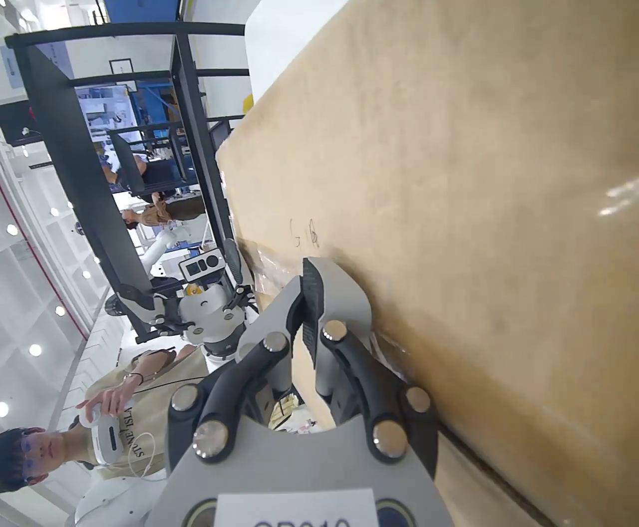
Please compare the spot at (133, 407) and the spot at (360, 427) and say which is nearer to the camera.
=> The spot at (360, 427).
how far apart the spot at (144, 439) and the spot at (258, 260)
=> 41 in.
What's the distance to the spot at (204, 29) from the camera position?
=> 22 in.
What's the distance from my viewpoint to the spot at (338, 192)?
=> 4 in.
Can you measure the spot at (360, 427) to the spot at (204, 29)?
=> 33 in.
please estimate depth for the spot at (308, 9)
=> 11 in.
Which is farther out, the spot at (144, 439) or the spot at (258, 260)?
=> The spot at (144, 439).
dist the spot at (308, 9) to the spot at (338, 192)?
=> 14 in.
